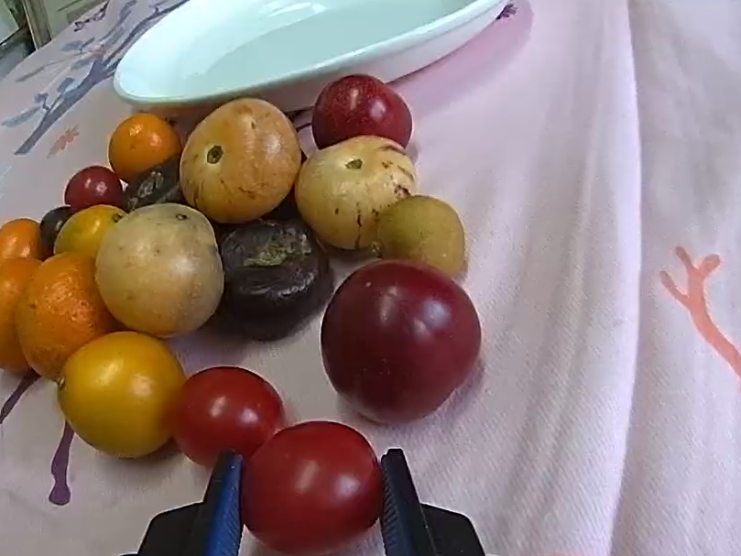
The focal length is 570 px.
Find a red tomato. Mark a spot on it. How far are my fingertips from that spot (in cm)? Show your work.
Where the fingertips would meet: pixel (318, 480), depth ≈ 12.9 cm
Red tomato: pixel (311, 486), depth ≈ 11.3 cm
Forward = object depth − fingertip depth = 11.3 − 12.9 = -1.6 cm
Right of the fingertips ≈ -0.1 cm
Down from the fingertips ≈ -0.3 cm
Distance = √(forward² + right² + down²) = √((-1.6)² + (-0.1)² + (-0.3)²) = 1.6 cm
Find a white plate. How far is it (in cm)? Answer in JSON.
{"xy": [383, 3], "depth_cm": 32.8}
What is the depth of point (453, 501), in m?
0.13
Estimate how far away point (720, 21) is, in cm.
20.6
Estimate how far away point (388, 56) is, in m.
0.22
